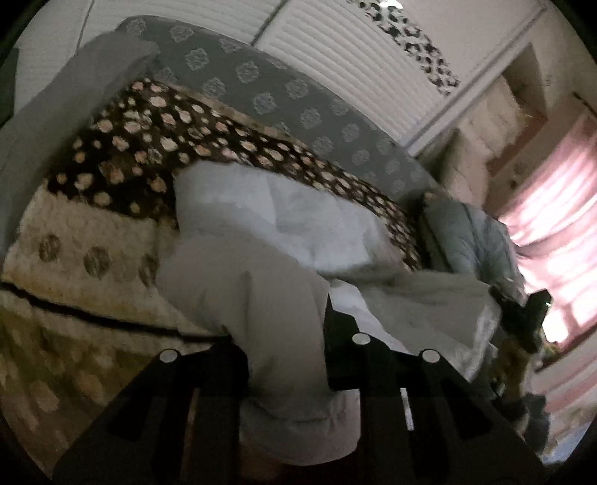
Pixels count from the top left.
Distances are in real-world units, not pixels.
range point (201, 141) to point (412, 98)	102.9 cm.
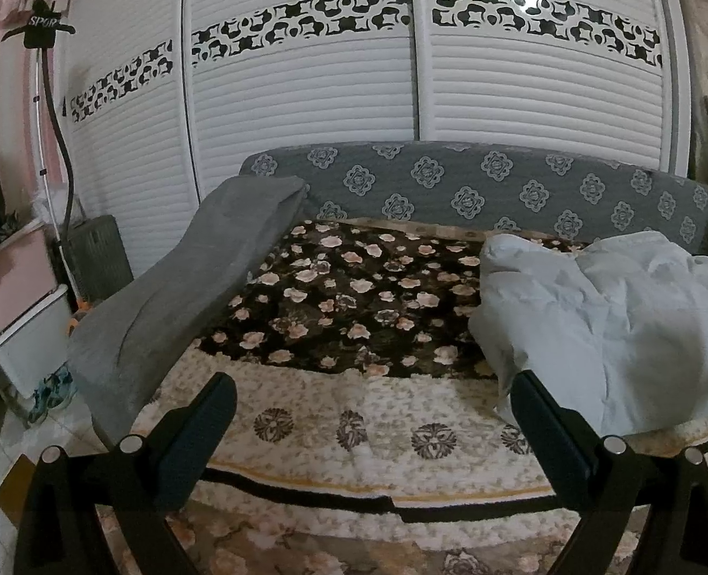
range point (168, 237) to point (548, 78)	164.9 cm.
